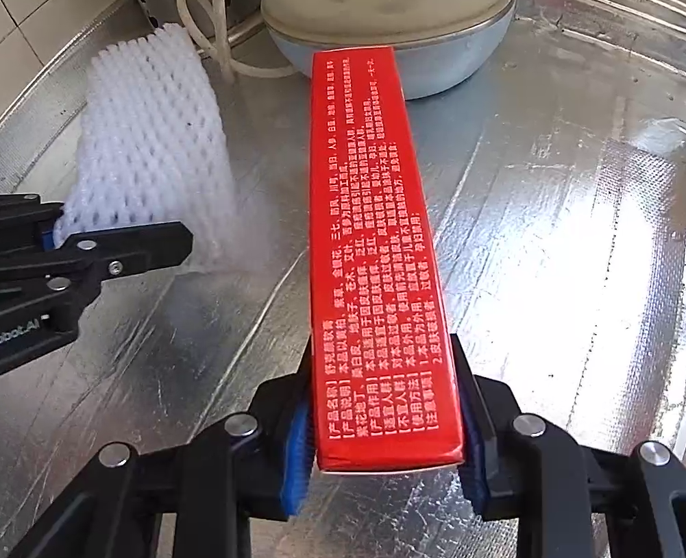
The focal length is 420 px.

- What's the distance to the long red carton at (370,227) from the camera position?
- 10.2 centimeters.
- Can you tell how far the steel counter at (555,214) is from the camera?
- 16.8 centimeters.
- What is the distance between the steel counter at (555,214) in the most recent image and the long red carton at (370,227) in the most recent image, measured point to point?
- 10.9 centimeters.
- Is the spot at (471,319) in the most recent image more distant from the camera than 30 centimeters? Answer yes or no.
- No.
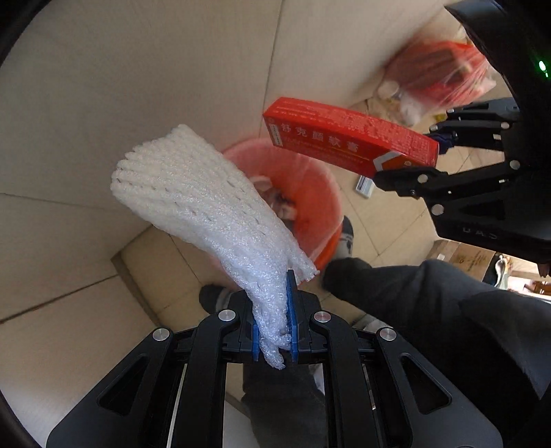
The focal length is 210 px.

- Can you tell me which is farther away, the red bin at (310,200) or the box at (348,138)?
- The red bin.
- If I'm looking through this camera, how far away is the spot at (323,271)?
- 67.8 centimeters.
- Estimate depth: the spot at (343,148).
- 13.9 centimeters.
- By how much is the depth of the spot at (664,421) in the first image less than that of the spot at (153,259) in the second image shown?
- 51.8 centimeters.
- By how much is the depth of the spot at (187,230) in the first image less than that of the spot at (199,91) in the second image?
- 5.5 centimeters.
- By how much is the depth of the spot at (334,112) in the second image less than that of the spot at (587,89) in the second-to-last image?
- 5.9 centimeters.
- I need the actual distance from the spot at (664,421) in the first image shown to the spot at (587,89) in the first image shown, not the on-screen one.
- 18.2 centimeters.
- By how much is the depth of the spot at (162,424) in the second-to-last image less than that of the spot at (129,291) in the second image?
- 39.0 centimeters.
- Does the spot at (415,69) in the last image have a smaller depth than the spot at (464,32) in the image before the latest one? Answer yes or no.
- No.
